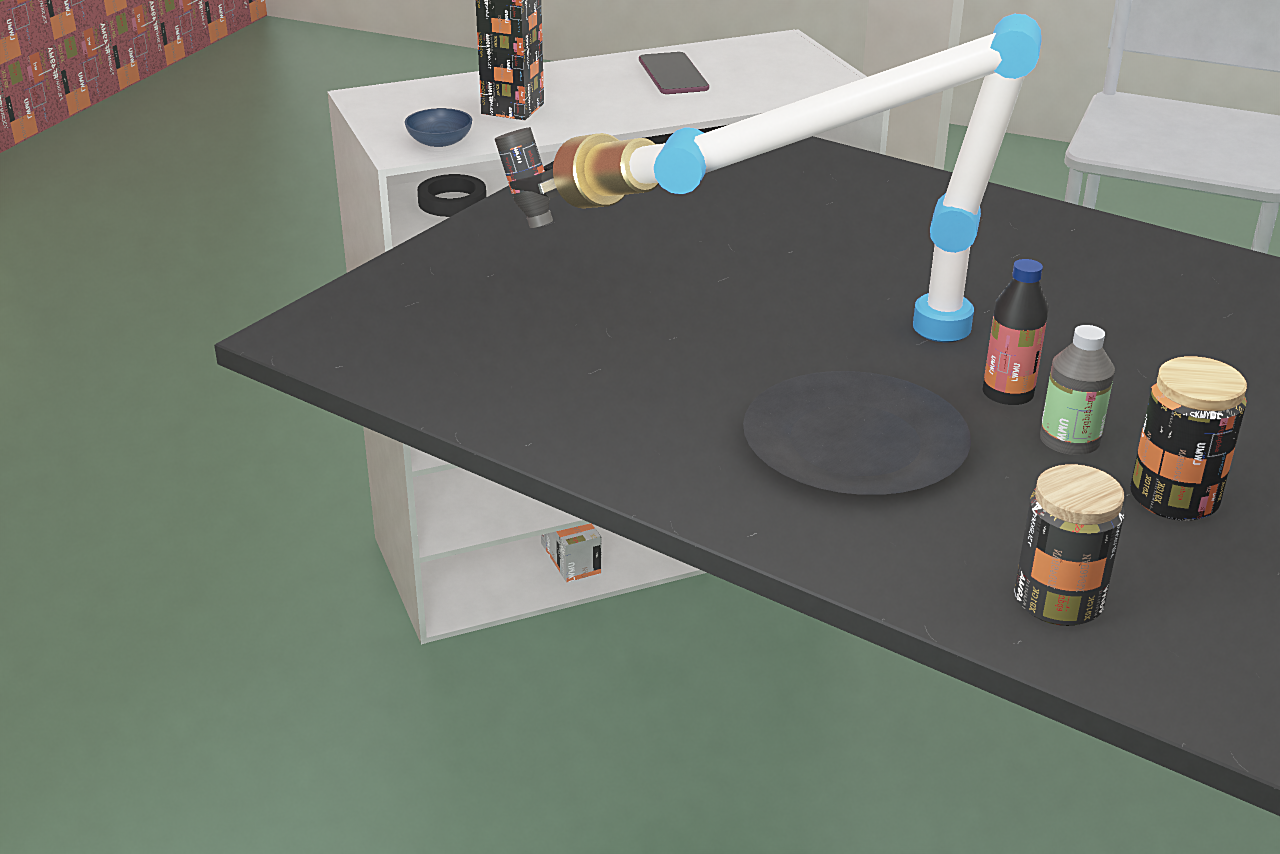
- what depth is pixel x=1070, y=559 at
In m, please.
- Approximately 1.36 m
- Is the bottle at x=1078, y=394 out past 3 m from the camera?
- No
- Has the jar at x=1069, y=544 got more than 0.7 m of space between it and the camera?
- Yes
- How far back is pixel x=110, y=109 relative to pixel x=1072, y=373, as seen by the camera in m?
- Approximately 2.97 m
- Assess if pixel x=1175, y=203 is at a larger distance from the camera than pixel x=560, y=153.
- Yes
